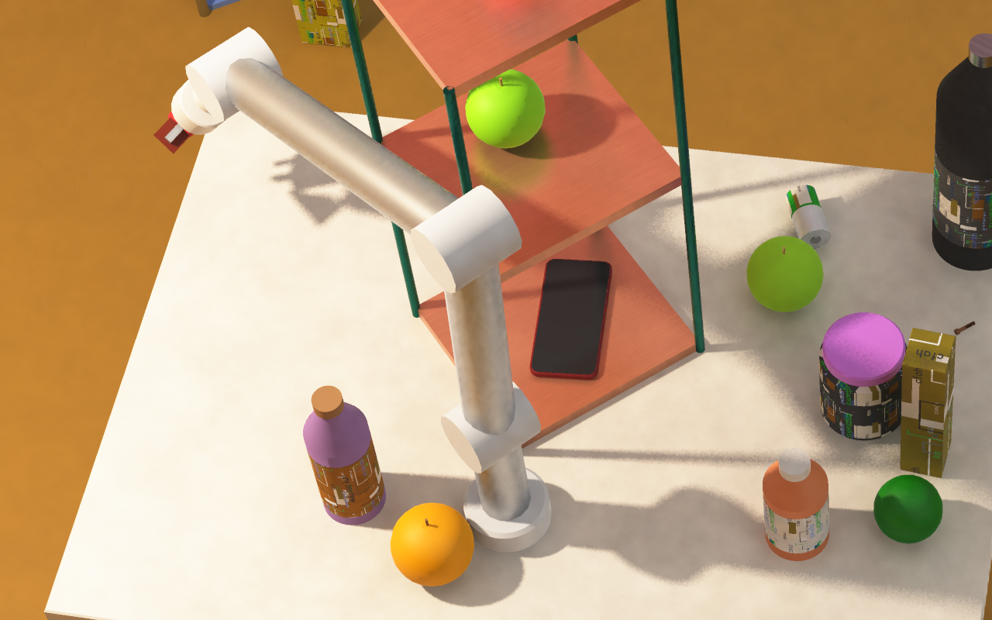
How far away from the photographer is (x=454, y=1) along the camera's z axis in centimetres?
249.4

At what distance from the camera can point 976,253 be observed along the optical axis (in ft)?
9.693

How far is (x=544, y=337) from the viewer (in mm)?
2962

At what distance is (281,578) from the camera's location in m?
2.857

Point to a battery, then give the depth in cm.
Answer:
(807, 215), 300.1 cm

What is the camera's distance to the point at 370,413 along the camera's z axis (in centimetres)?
295.8

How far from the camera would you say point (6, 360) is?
386.0 cm

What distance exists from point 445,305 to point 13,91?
4.356 ft

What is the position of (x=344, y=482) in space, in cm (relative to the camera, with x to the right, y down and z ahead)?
(-14.8, 16.9, 281.6)

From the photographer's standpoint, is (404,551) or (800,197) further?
(800,197)

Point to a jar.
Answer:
(862,376)

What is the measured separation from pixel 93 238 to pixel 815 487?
60.08 inches

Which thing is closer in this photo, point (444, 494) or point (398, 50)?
point (444, 494)

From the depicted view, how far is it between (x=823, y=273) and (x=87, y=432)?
3.913 ft

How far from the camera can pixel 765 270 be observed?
2927 millimetres

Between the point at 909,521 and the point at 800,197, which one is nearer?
the point at 909,521

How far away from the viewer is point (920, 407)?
2.749m

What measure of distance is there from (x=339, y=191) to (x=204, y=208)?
148 millimetres

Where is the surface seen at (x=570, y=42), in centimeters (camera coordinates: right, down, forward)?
(7.3, -26.3, 282.4)
